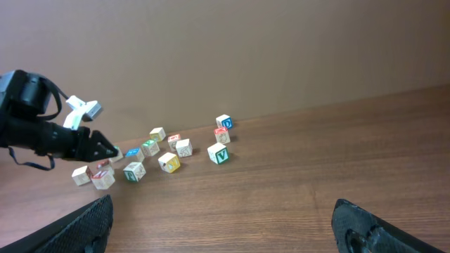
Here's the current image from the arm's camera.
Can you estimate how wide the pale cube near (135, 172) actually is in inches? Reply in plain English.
Width-wise, the pale cube near (135, 172) comes in at 1.6 inches.
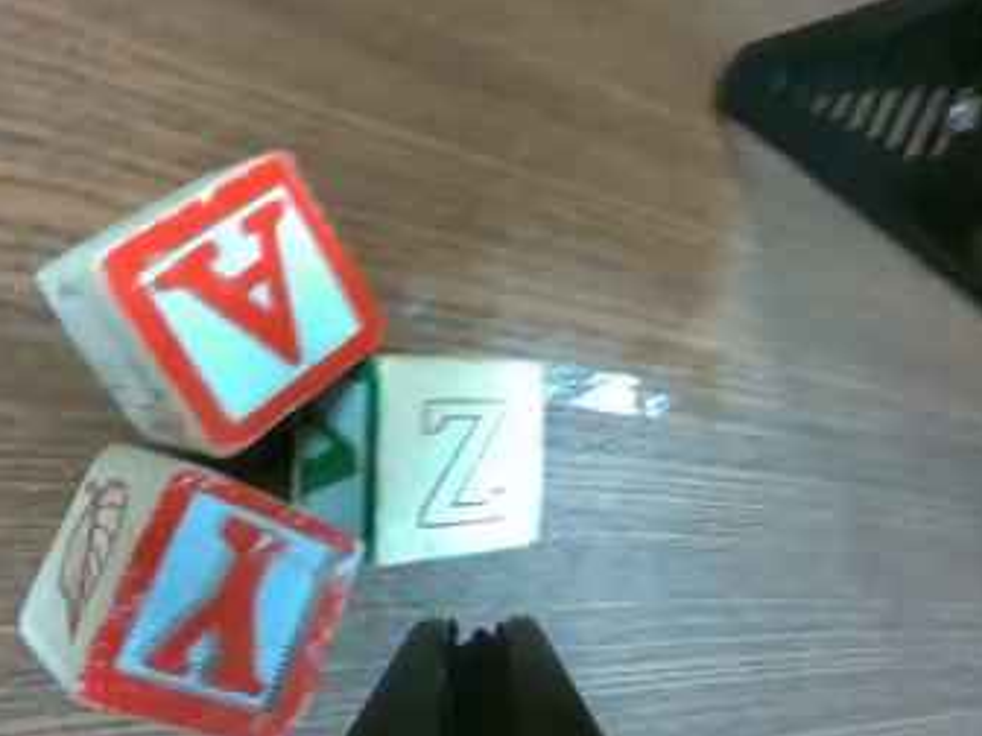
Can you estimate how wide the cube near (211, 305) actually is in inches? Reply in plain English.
Width-wise, the cube near (211, 305) comes in at 1.6 inches.
